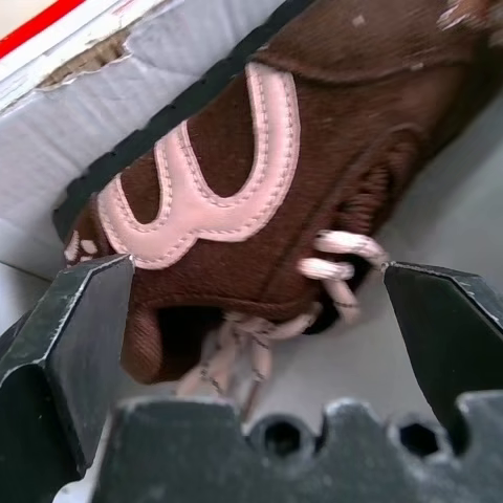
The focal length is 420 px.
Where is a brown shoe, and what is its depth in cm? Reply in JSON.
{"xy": [316, 138], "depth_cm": 11.7}
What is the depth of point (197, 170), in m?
0.127
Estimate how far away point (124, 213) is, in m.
0.132
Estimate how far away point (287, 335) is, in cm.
12.6
